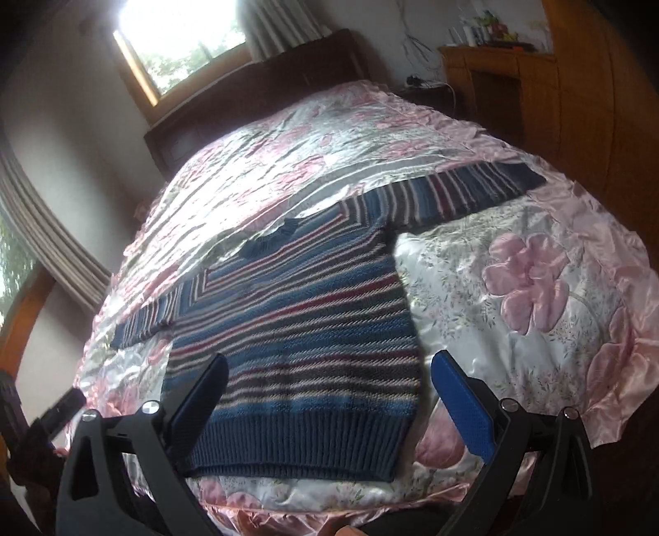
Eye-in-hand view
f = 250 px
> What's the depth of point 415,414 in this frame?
From the viewpoint of this photo, point 415,414 is 25.0 cm away.
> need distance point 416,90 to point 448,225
A string stretched from point 416,90 to point 448,225 would measure 160.6 cm.
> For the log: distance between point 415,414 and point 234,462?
Point 415,414 and point 234,462 sit about 26.6 cm from each other.
